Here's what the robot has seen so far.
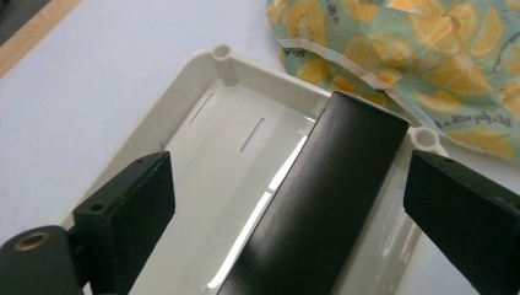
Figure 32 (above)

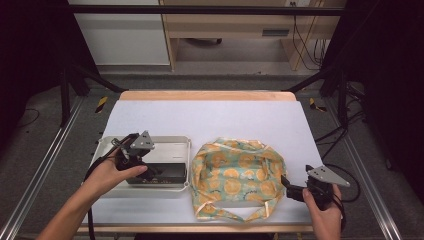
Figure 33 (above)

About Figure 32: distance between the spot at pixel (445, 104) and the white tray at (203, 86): 18.6 cm.
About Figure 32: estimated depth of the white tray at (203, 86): 24.0 cm.
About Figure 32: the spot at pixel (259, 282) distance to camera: 13.3 cm.
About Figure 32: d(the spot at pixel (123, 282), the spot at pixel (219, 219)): 13.6 cm.
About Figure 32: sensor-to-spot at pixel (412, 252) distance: 15.0 cm.
